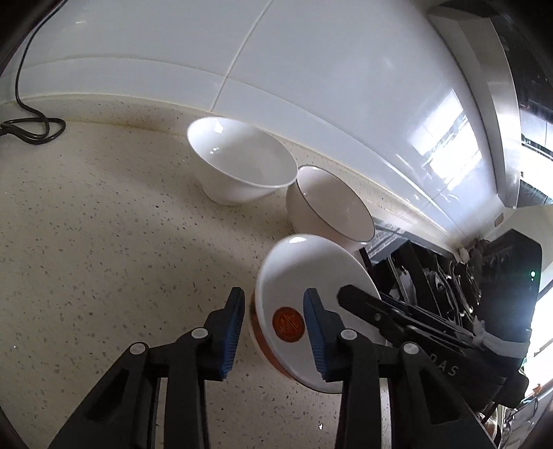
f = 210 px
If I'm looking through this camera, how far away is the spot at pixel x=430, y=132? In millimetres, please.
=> roughly 308 millimetres
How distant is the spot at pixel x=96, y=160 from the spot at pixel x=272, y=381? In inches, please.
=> roughly 10.4 inches
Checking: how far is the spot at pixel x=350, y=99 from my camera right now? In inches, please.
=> roughly 10.0 inches
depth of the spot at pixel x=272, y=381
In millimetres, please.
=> roughly 131 millimetres
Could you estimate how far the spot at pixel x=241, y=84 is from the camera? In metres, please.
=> roughly 0.220 metres
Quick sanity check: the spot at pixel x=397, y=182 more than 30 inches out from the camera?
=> nope
